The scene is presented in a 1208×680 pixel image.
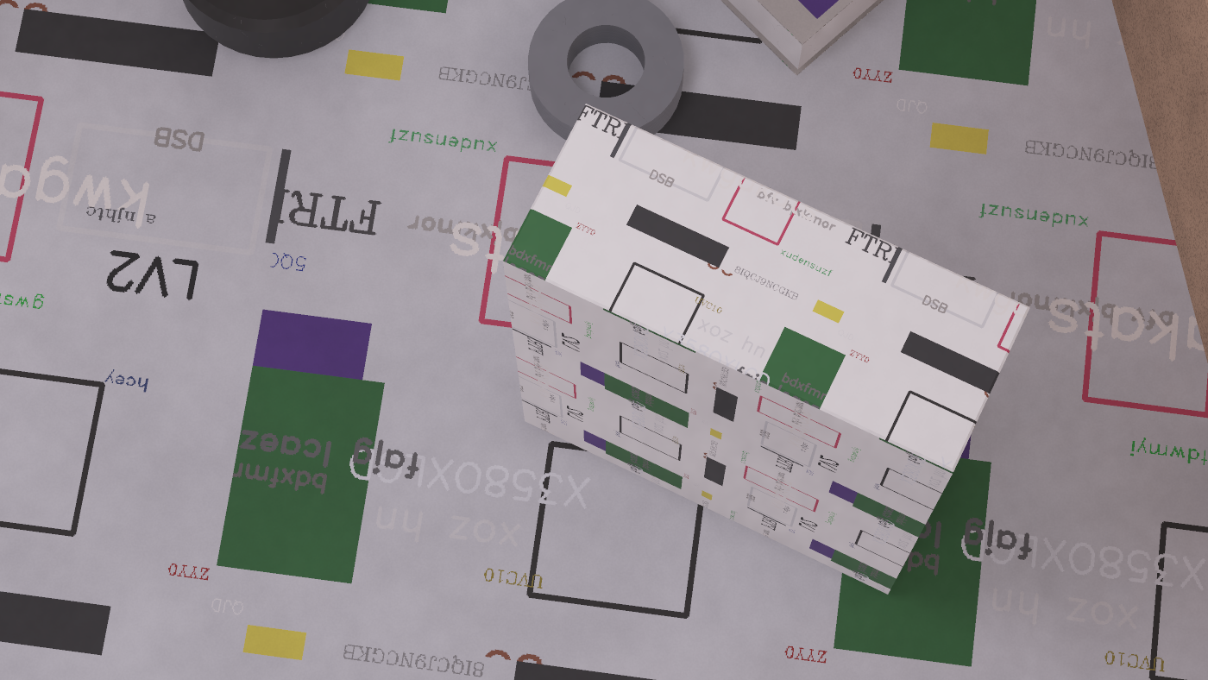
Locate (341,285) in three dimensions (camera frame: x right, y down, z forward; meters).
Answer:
(-0.107, -0.022, 1.063)

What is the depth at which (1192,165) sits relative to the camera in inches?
40.24

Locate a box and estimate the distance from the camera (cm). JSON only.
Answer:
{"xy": [748, 347], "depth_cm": 83.7}

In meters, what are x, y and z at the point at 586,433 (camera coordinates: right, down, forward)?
(-0.007, 0.036, 1.016)

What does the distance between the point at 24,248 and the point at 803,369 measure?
38.3 cm

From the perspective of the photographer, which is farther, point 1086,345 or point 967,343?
point 1086,345

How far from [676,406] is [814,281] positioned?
9.2 centimetres

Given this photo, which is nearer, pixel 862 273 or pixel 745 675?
pixel 862 273

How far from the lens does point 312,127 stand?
1.083 meters

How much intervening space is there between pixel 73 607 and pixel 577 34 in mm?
306

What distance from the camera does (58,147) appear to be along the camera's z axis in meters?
1.081

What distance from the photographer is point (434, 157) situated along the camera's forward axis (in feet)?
3.539

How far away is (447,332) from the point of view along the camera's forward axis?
1.058m

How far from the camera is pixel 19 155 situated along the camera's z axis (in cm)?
108.0

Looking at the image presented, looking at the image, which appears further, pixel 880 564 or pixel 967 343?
pixel 880 564

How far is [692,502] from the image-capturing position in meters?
1.037

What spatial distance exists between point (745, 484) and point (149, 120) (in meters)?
0.303

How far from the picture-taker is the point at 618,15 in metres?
1.075
